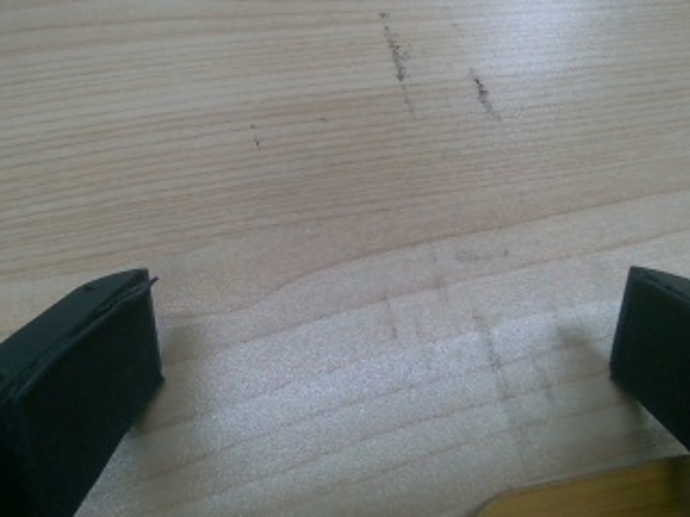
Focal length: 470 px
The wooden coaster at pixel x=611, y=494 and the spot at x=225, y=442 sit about 2.8 in from each other.
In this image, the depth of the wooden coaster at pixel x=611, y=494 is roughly 3.3 in.
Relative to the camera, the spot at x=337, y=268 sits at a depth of 4.2 in.
